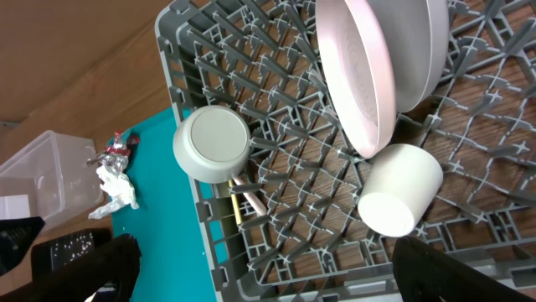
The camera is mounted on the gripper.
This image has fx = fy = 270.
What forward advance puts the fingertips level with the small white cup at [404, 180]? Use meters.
0.164 meters ahead.

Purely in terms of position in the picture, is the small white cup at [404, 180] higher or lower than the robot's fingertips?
The small white cup at [404, 180] is higher in the picture.

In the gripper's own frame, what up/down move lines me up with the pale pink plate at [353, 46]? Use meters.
The up/down offset of the pale pink plate at [353, 46] from the tool axis, in gripper coordinates, is 0.049 meters up.

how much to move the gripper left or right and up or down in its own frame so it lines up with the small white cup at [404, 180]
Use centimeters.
It's 13.9 centimeters right and 7.1 centimeters down in the gripper's frame.

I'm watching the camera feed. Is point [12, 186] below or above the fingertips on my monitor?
In the photo, point [12, 186] is above the fingertips.

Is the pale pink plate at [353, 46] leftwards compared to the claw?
No.

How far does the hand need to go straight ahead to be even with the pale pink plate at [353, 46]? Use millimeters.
About 268 millimeters.

